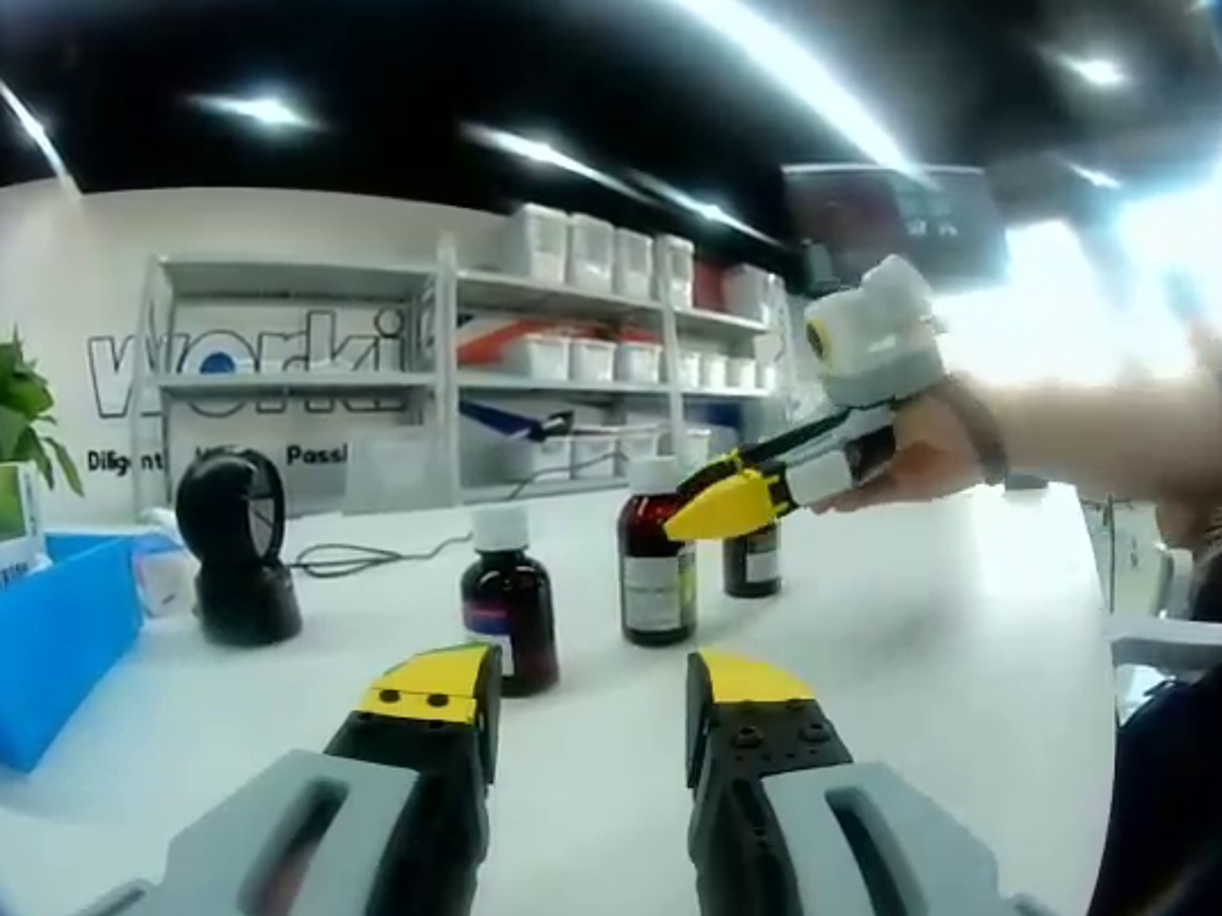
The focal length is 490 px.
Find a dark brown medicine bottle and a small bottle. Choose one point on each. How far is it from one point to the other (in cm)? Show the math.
Dark brown medicine bottle: at (752, 558), depth ≈ 33.9 cm
Small bottle: at (503, 588), depth ≈ 21.9 cm
Difference across the image ≈ 16.5 cm
Depth difference = 33.9 − 21.9 = 12.0 cm
Total distance = √(difference across the image² + depth difference²) = √(16.5² + 12.0²) = 20.4 cm
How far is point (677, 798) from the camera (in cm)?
13.8
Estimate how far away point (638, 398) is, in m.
2.84
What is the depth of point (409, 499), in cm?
189.4
